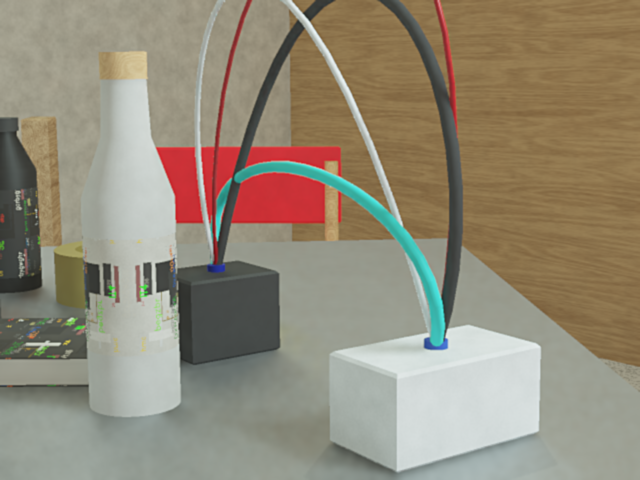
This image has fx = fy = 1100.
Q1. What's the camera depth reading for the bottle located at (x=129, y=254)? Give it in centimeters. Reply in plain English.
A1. In this image, the depth of the bottle located at (x=129, y=254) is roughly 69.0 centimeters.

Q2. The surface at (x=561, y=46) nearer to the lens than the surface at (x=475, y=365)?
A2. no

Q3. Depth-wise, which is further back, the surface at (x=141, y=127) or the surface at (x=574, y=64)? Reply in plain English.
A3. In this photo, of the surface at (x=141, y=127) and the surface at (x=574, y=64), the more distant one is the surface at (x=574, y=64).

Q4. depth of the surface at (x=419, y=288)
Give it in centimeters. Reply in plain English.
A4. Looking through the camera, the surface at (x=419, y=288) is about 64.3 centimeters away.

